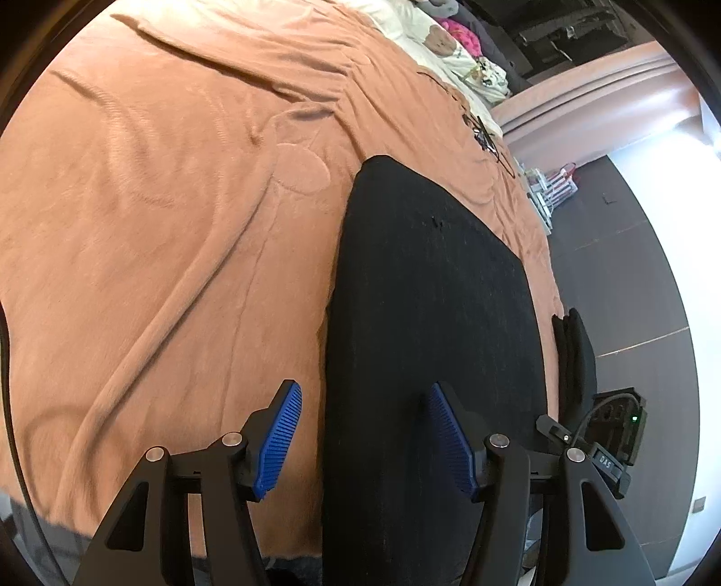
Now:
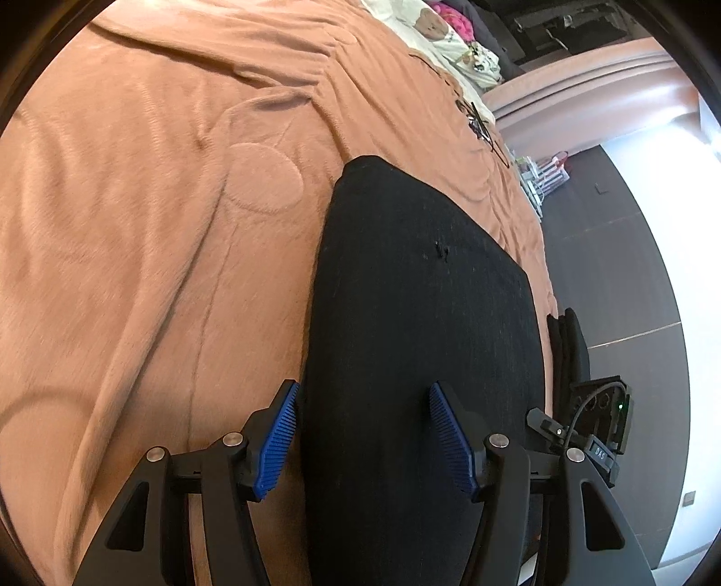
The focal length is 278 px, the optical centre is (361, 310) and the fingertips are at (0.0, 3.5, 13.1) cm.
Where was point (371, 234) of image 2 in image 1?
[383, 212]
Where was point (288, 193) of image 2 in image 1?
[319, 181]
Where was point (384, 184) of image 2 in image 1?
[394, 176]
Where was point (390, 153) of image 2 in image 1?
[400, 158]
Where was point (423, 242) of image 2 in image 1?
[427, 230]
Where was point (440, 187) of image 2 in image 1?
[443, 185]
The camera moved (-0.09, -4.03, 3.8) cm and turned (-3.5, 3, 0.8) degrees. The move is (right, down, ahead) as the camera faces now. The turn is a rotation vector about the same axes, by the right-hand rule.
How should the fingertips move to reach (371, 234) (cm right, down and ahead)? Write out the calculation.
In image 1: (383, 212)
Lens distortion: too large to triangulate
Depth by eye ~ 14.3 cm
Right of the camera ~ 0.5 cm
Down from the camera ~ -4.1 cm
Offset = (right, down, depth) - fingertips = (0.5, -4.1, 14.3) - (0.0, 3.5, 13.1) = (0.5, -7.6, 1.2) cm
Would closing now pinch that exact spot? no
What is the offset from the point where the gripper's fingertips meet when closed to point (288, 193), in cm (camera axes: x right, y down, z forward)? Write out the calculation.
In image 1: (319, 181)
Lens distortion: too large to triangulate
Depth by eye ~ 14.5 cm
Right of the camera ~ -4.2 cm
Down from the camera ~ -6.7 cm
Offset = (right, down, depth) - fingertips = (-4.2, -6.7, 14.5) - (0.0, 3.5, 13.1) = (-4.2, -10.2, 1.4) cm
Would closing now pinch that exact spot? no
